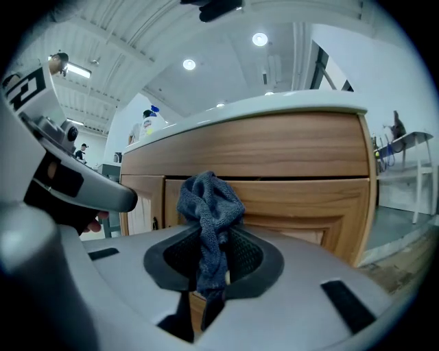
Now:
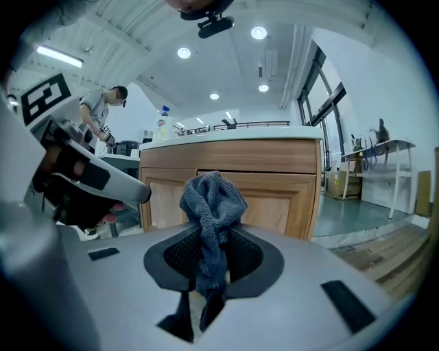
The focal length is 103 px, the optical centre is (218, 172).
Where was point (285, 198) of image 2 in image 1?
[317, 232]
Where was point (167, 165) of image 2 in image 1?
[139, 171]
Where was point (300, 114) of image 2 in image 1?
hidden
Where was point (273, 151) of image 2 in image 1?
[290, 134]
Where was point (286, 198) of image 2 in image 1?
[320, 231]
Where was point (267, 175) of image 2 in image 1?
[283, 185]
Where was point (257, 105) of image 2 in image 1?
hidden
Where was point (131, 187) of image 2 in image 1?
moved
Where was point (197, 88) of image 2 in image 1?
[205, 99]
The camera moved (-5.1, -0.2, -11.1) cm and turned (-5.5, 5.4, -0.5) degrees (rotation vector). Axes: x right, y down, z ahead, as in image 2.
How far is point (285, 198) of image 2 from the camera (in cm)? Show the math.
In image 1: (317, 232)
Lens distortion: too large to triangulate
Depth by eye ≈ 19.5 cm
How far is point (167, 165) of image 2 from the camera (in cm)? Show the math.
In image 1: (139, 171)
Lens distortion: too large to triangulate
Depth by eye ≈ 30.6 cm
